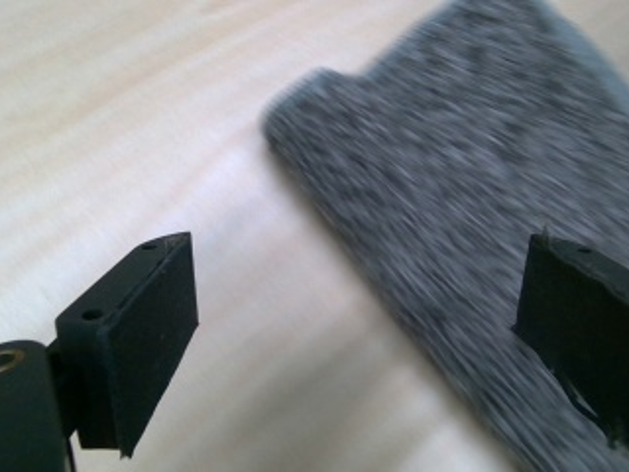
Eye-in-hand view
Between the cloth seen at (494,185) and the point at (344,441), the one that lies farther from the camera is the cloth seen at (494,185).
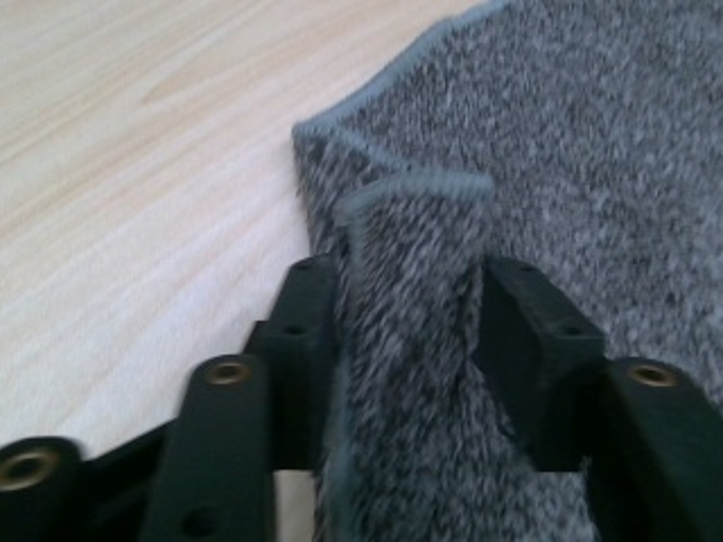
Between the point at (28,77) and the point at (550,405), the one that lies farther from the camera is the point at (28,77).
